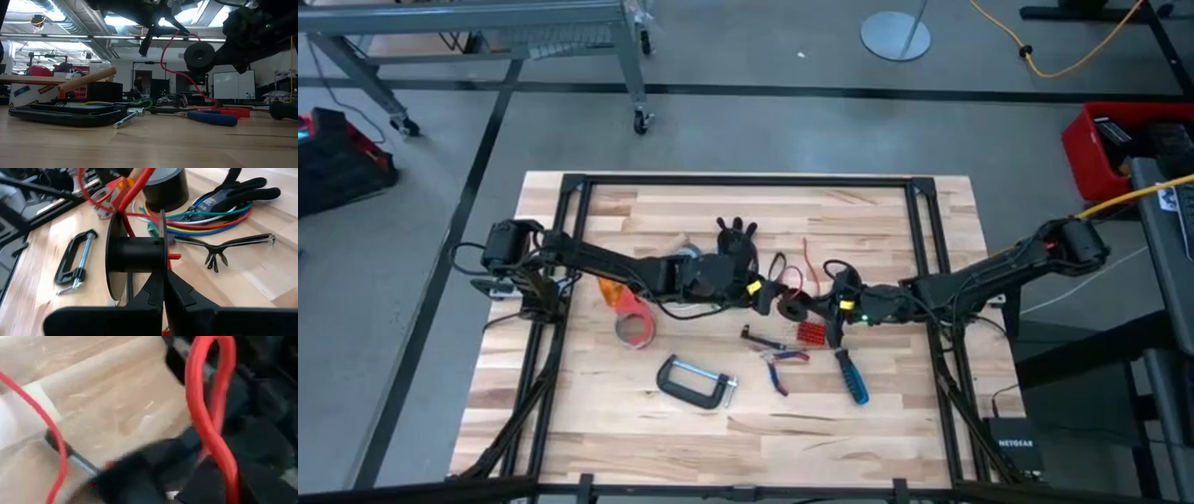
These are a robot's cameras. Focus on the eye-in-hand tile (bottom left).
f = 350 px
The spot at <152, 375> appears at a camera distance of 44.0cm.
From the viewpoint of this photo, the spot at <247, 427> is 19.5cm away.
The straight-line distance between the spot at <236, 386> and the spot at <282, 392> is 2.8cm.
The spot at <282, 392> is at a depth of 20.1cm.
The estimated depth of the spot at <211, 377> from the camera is 22.1cm.
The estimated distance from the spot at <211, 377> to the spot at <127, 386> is 18.9cm.
